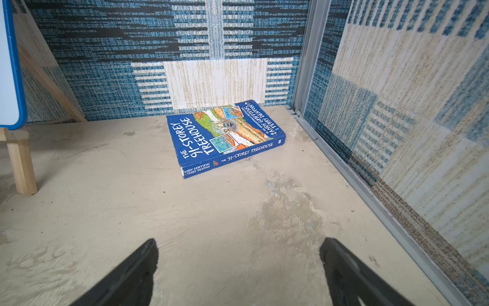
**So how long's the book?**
19.3 cm

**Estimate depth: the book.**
31.2 cm

